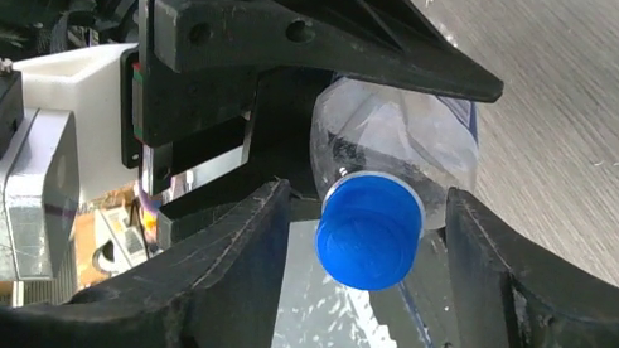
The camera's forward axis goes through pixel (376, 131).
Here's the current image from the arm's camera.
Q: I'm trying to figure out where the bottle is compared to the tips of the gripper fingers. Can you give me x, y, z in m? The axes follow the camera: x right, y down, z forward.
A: 0.009, -0.015, 0.033
